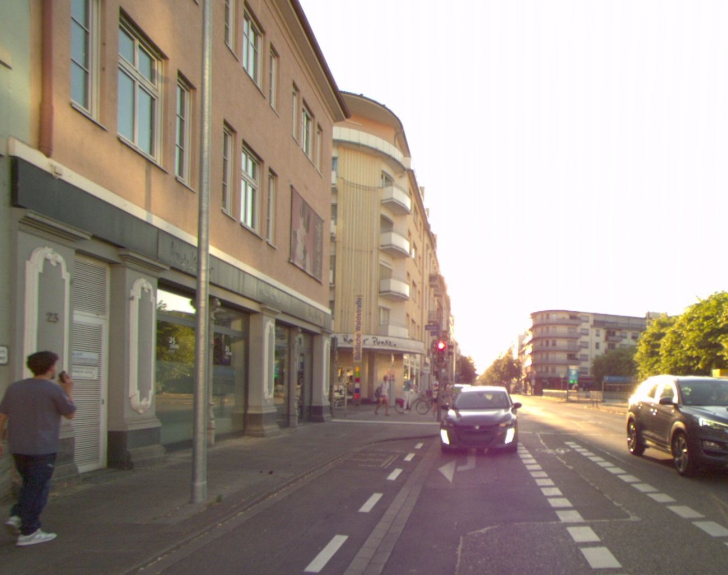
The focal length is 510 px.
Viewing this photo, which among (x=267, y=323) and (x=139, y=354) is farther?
(x=267, y=323)

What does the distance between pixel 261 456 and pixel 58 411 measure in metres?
5.81

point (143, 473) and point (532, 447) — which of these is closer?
point (143, 473)

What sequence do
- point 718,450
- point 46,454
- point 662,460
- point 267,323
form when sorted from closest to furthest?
point 46,454, point 718,450, point 662,460, point 267,323

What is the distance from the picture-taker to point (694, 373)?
28.1m

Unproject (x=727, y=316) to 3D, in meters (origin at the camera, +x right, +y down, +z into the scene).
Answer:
(18.03, 1.10, 22.34)

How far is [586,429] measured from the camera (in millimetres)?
15592

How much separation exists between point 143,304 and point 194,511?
3.91 meters

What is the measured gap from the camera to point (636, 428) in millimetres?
9066

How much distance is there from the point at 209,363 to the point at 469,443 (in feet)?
18.1

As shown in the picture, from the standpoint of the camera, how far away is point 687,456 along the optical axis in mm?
6683

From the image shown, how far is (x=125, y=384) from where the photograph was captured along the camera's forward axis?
331 inches

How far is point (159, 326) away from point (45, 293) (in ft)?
9.59

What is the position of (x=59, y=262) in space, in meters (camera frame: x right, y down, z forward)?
(-3.57, -0.19, 7.45)

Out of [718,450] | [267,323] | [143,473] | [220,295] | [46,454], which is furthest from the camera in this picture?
[267,323]

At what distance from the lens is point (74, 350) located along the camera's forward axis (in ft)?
26.0

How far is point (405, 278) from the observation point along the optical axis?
1492 inches

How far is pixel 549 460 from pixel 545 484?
2573 millimetres

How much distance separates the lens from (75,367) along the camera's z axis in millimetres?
7873

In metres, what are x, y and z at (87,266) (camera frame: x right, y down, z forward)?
(-3.59, -0.18, 8.17)

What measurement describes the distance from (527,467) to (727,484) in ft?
11.6

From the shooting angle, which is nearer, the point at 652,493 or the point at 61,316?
the point at 652,493

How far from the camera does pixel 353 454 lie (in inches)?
430
